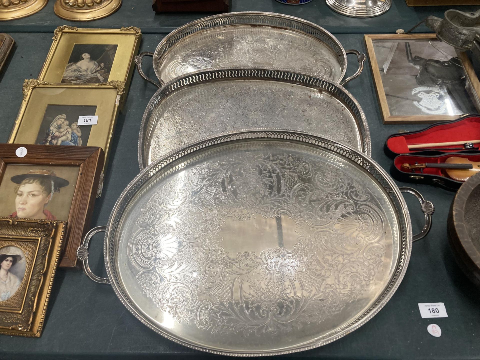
Operator: Find the depth of the silver plated oval tray at column 258, row 243.
(A) 742 mm (B) 1493 mm (C) 1053 mm
Robot: A
Operator: Which is farther out, the wooden picture frame at column 71, row 107 or the tray handle at column 85, row 254?
(A) the wooden picture frame (B) the tray handle
Robot: A
Operator: How far are the silver plated oval tray at column 258, row 243 and the large oval gallery tray at column 247, row 109 from each other?
(A) 635 mm (B) 304 mm
Robot: B
Operator: how far apart the tray handle at column 85, row 254 and the wooden picture frame at column 71, row 107
(A) 398 mm (B) 701 mm
Robot: A
Operator: Which of the spot at column 342, row 253 or the spot at column 40, row 151 is the shorter distance from the camera?
(A) the spot at column 40, row 151 (B) the spot at column 342, row 253
Robot: B
Operator: Which one is more in the foreground, the large oval gallery tray at column 247, row 109 or the spot at column 352, row 270?
(A) the spot at column 352, row 270 (B) the large oval gallery tray at column 247, row 109
Robot: A
Operator: If you stretched a string from the spot at column 40, row 151 straight to the spot at column 342, row 253, how long would it be?
(A) 634 mm (B) 1065 mm
Robot: A
